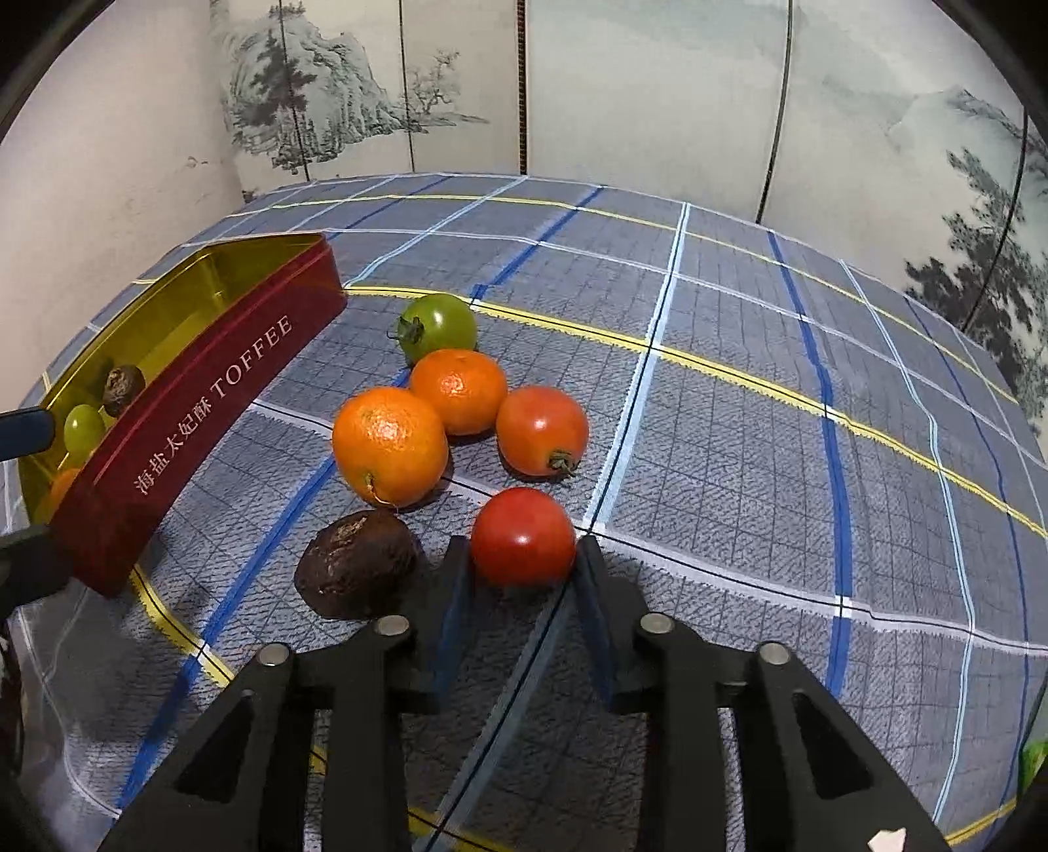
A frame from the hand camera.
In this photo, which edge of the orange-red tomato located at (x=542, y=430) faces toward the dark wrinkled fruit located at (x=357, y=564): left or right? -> Left
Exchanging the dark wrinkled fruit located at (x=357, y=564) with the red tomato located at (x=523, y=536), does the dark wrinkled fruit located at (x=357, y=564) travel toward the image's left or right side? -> Right
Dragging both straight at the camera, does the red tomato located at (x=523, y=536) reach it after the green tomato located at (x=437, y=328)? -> No
